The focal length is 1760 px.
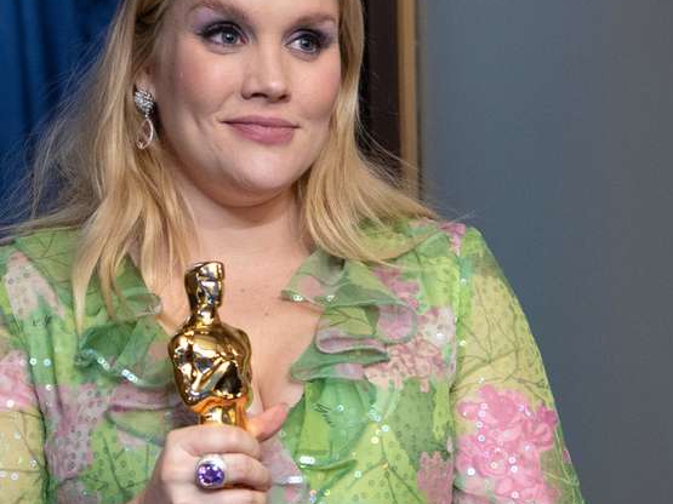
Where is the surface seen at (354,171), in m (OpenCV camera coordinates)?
(0.02, -0.08, 1.86)

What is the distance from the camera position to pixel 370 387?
165 cm

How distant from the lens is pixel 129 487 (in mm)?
1610

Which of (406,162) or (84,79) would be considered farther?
(406,162)

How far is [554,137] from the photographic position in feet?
7.24

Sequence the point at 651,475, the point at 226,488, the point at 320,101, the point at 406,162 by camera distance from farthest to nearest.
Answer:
1. the point at 406,162
2. the point at 651,475
3. the point at 320,101
4. the point at 226,488

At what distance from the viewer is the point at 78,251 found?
1740 mm

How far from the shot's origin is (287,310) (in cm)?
174

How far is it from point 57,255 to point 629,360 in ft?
2.34

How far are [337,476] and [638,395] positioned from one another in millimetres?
568

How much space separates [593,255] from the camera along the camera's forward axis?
2.14 m

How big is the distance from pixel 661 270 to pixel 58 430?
0.75 meters

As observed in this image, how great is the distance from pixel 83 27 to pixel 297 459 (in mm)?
1037

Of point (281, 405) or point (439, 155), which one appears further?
point (439, 155)

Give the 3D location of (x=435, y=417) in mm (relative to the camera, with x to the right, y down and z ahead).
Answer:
(95, 158, 1678)

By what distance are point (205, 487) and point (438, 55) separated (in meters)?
1.14

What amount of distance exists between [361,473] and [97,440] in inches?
9.7

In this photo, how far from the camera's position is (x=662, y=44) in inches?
79.1

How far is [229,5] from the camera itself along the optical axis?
1.71 meters

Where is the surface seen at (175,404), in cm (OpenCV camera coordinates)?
(-15, 14, 165)

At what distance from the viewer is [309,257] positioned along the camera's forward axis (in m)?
1.79

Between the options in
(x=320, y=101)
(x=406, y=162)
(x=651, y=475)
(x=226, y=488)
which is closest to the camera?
(x=226, y=488)

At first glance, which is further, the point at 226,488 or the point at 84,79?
the point at 84,79
